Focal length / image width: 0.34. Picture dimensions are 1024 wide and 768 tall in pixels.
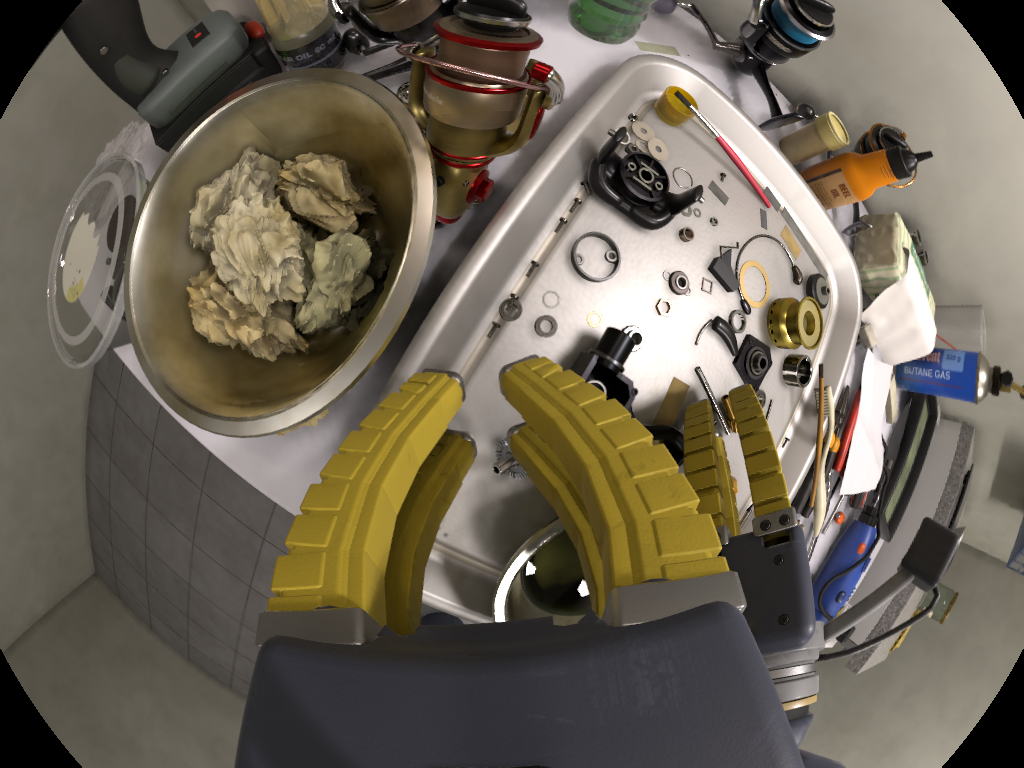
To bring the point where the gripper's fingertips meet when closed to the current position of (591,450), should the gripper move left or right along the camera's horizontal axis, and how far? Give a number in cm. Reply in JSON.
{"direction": "right", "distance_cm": 3.1}

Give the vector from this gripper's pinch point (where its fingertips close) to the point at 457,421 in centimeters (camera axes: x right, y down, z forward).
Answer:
(-2.1, 0.9, 5.3)

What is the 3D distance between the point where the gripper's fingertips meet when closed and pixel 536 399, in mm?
39

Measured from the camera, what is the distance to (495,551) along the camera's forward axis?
213mm

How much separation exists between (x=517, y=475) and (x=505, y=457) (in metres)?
0.015

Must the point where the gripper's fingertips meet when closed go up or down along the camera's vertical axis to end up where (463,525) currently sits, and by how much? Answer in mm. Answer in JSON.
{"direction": "down", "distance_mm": 78}

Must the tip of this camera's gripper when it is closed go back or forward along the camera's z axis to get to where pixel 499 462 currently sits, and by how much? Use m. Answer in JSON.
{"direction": "forward", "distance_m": 0.039}

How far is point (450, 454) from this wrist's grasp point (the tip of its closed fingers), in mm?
23

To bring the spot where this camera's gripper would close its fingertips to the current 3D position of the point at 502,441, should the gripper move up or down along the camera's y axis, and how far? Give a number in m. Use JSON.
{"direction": "down", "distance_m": 0.020}

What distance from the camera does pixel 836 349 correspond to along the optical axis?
230 mm

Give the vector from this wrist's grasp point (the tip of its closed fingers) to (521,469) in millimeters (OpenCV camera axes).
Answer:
(16, 36, 48)

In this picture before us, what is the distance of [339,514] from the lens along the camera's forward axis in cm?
7.3

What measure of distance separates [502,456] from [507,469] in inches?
0.62

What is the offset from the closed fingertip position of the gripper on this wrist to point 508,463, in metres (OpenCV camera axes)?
(0.009, 0.031, 0.041)

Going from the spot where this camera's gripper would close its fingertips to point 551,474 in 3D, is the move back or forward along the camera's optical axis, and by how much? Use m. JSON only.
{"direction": "back", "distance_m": 0.023}

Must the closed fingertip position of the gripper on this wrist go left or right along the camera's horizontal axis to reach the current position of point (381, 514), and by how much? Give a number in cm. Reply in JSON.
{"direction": "left", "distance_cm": 2.2}

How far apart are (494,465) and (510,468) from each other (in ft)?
0.064

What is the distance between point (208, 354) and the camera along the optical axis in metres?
0.143

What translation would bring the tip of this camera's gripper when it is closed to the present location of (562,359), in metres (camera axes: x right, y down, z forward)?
(0.040, -0.027, 0.057)

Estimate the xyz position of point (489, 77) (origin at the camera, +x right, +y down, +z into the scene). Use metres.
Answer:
(-0.007, -0.094, 0.077)
